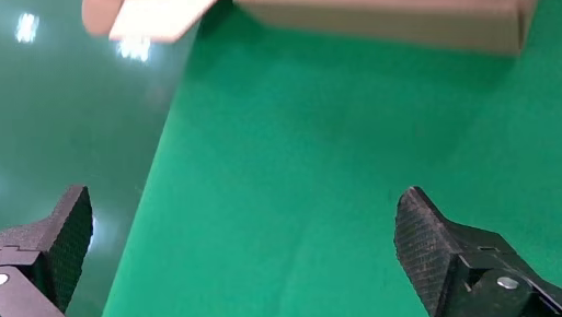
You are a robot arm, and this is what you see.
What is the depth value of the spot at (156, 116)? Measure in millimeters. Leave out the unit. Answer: 407
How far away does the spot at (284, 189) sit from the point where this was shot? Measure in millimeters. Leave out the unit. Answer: 337
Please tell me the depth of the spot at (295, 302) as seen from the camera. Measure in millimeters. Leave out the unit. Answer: 322
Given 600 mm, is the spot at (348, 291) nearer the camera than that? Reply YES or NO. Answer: YES
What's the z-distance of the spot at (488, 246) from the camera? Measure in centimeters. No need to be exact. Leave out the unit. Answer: 13
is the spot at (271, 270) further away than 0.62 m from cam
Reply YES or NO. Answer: NO
